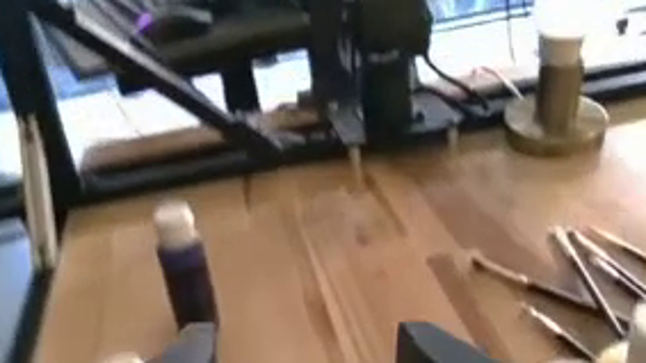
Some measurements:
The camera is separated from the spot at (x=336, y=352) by 20.2 inches.
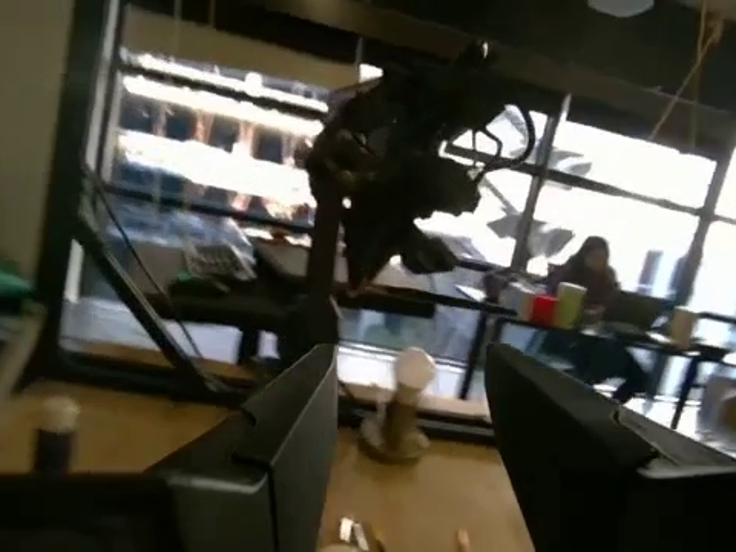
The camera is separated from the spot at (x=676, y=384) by 128.5 inches.
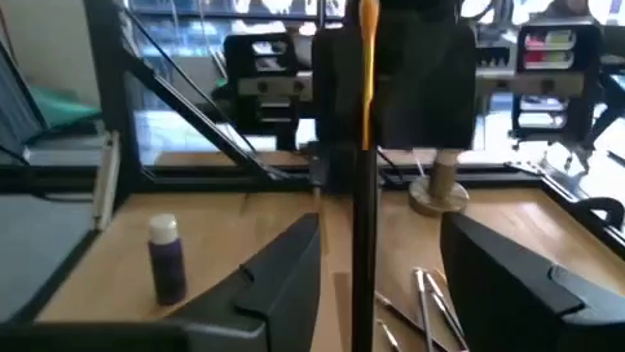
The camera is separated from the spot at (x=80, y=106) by 135.0 inches.
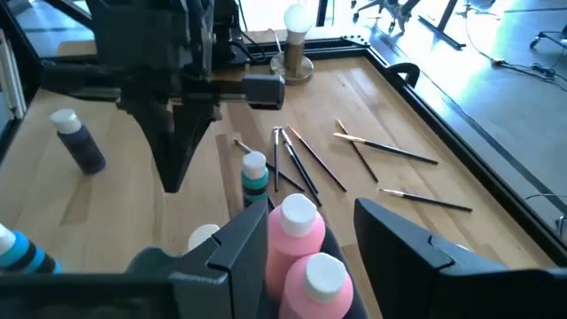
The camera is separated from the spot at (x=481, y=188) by 18.2 inches.
